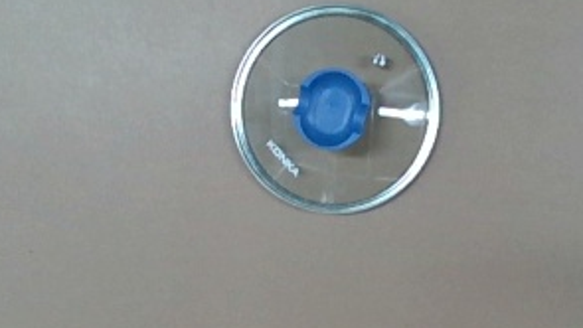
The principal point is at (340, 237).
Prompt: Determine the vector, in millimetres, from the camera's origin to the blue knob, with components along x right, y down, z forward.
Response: (-7, -92, 581)

